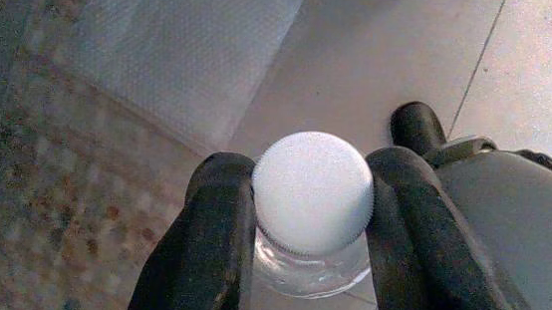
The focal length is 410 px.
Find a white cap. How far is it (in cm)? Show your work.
Position in the image: (313, 185)
Opposite edges: (312, 132), (312, 254)
Apparent size = 254 − 132 = 122 px
Actual size ≈ 2.7 cm
Distance from the camera = focal length × actual size ÷ apparent size = 410 × 2.7 ÷ 122 = 9.1 cm
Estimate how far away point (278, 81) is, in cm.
64.0
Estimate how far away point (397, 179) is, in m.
0.082
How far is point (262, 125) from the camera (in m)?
0.660
